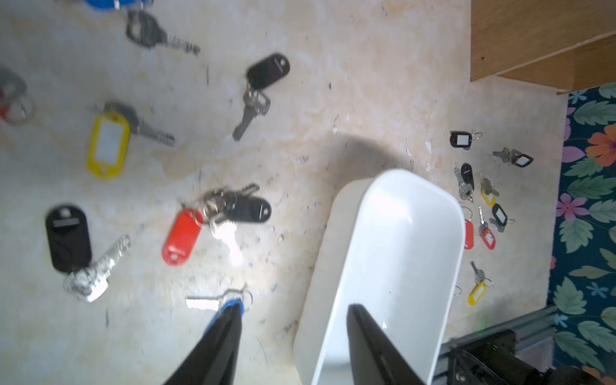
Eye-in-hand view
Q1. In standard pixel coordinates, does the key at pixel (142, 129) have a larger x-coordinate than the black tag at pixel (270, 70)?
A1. no

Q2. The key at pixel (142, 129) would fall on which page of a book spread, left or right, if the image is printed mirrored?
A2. right

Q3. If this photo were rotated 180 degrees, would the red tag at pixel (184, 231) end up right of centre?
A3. yes

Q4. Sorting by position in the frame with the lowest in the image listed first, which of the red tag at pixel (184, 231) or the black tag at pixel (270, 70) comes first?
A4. the red tag

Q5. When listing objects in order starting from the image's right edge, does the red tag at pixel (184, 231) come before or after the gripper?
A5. after

